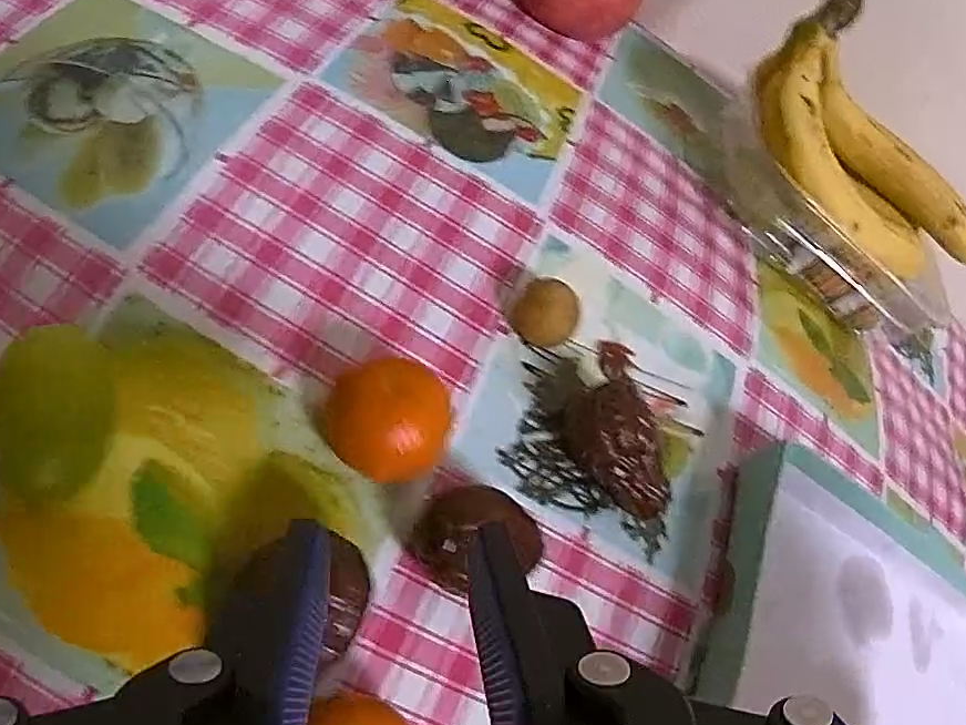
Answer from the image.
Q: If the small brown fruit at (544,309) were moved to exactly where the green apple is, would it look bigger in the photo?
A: yes
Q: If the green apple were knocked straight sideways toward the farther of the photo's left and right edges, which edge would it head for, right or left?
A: right
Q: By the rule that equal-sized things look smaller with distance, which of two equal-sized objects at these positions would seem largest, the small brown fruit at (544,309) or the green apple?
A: the green apple
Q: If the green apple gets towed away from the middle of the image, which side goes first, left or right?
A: left
